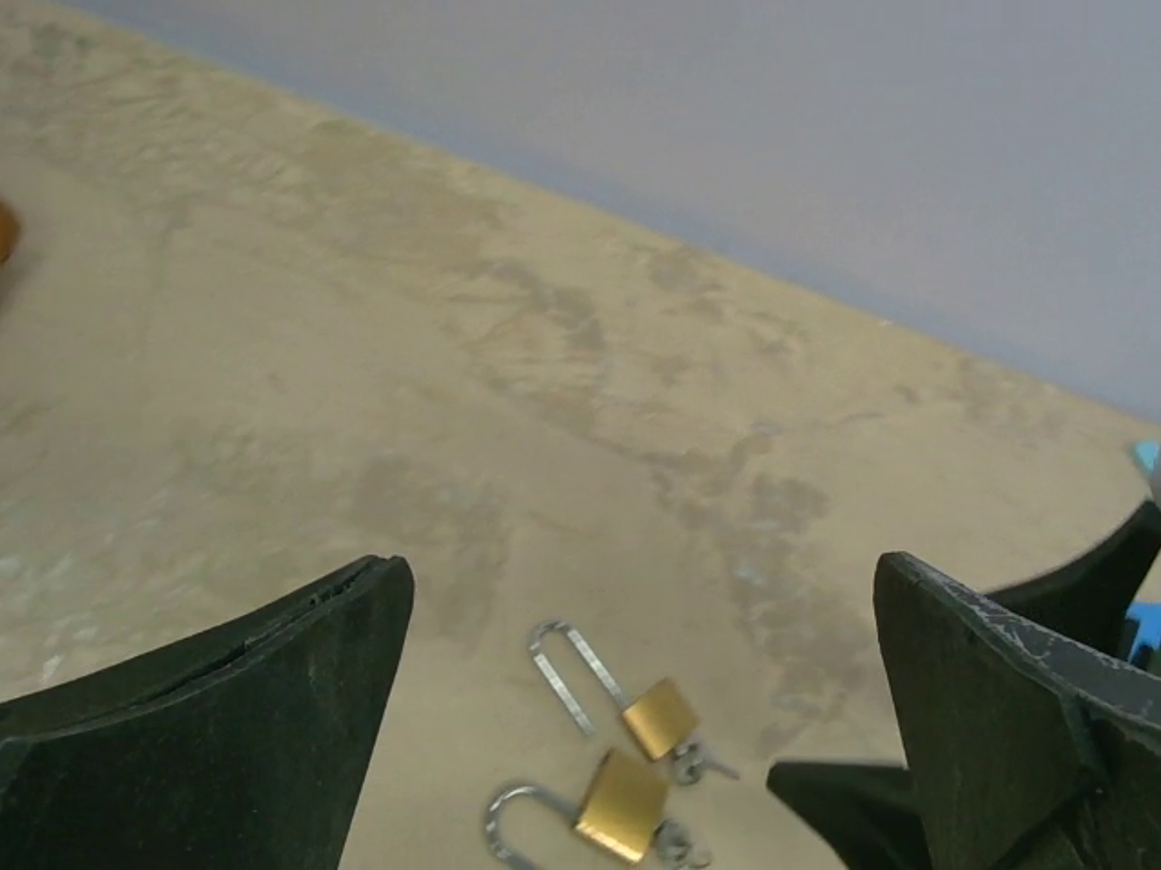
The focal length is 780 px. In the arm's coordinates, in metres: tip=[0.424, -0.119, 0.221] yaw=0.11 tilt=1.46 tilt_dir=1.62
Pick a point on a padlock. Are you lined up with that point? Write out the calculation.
Padlock: pixel (659, 716)
Where the gripper would land if it went straight down: (395, 784)
Error right in the picture ≈ 0.109 m
Error up in the picture ≈ 0.038 m
Picture right, in the arm's axes = (cos(yaw), sin(yaw)) = (cos(0.11), sin(0.11)) = (0.994, 0.110)
Picture up, in the arm's axes = (-sin(yaw), cos(yaw)) = (-0.110, 0.994)
Move = error right · picture right + error up · picture up = 0.109 · (0.994, 0.110) + 0.038 · (-0.110, 0.994) = (0.104, 0.050) m
New position = tip + move = (0.424, -0.119) + (0.104, 0.050) = (0.528, -0.069) m
Length of the move = √(0.104² + 0.050²) = 0.115 m
Lined up (within 0.02 m)? 0.115 ≥ 0.02, so no
